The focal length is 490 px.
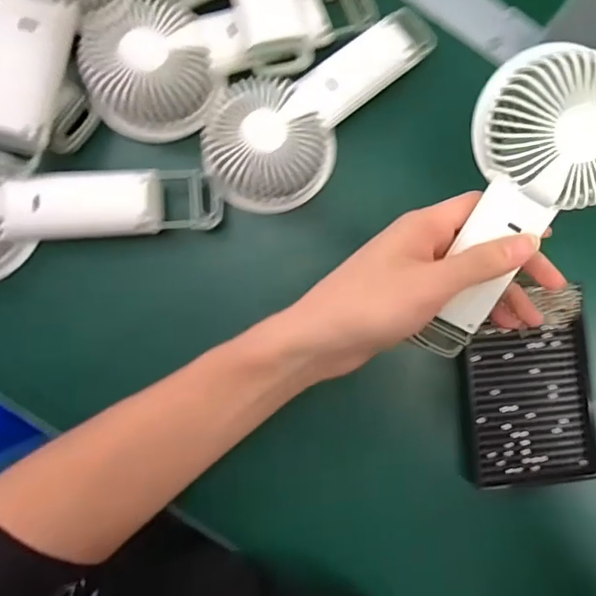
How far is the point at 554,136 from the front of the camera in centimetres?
21.8

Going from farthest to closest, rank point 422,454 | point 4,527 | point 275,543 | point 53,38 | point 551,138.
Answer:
point 422,454, point 275,543, point 53,38, point 4,527, point 551,138

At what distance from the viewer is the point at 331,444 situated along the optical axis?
0.406 meters

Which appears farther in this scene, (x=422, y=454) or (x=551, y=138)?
(x=422, y=454)

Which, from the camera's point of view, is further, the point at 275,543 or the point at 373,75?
the point at 275,543

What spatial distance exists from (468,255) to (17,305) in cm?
30.8

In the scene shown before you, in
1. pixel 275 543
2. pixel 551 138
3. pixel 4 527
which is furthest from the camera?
pixel 275 543

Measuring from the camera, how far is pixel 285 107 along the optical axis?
1.046ft

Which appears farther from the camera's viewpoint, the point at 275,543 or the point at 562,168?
the point at 275,543

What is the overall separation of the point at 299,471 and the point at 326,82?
0.285m

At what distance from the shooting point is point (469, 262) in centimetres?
23.6

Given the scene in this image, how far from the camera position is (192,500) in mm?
360

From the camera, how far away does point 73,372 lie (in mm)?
373

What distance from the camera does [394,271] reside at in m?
0.239

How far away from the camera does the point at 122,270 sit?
14.70 inches

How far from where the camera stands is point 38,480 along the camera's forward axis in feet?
0.940

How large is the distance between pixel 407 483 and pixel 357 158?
26.4cm

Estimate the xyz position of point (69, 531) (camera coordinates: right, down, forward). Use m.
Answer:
(-0.107, 0.112, 0.279)

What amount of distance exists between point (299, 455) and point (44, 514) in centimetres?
17.1

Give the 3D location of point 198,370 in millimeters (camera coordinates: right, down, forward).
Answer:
(-49, 36, 273)

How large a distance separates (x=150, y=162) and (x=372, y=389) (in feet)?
0.838

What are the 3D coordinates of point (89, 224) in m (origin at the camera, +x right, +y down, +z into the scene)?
(-0.130, -0.050, 0.341)

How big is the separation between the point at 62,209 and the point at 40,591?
205mm
